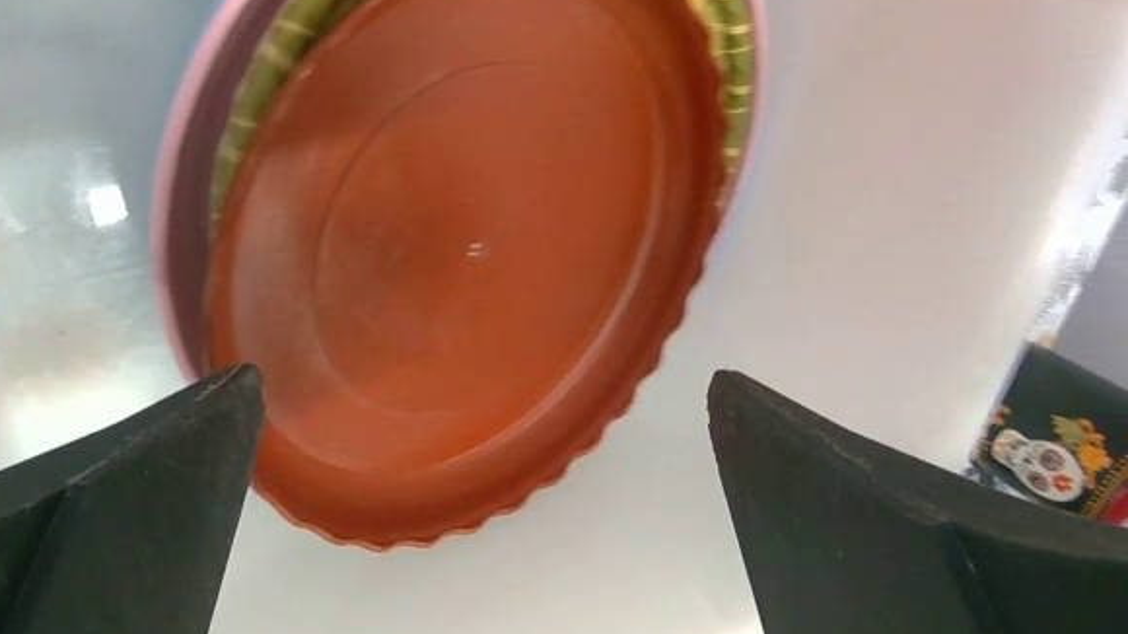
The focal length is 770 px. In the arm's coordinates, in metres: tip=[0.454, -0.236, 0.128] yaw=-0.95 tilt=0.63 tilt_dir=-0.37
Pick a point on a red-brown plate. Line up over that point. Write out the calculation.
Red-brown plate: pixel (469, 226)
Spot straight below the gripper: (355, 249)
Error right in the image ≈ 0.036 m
Error up in the image ≈ -0.003 m
Image right, in the arm's axes = (cos(yaw), sin(yaw)) = (cos(-0.95), sin(-0.95)) = (0.582, -0.813)
Image up, in the arm's axes = (-sin(yaw), cos(yaw)) = (0.813, 0.582)
Move = error right × image right + error up × image up = 0.036 × (0.582, -0.813) + (-0.003) × (0.813, 0.582) = (0.019, -0.031) m
Target = tip + move = (0.454, -0.236) + (0.019, -0.031) = (0.473, -0.267) m
Length of the move = √(0.019² + (-0.031)²) = 0.036 m
Lined up before the move (within 0.02 m)? 0.036 ≥ 0.02, so no
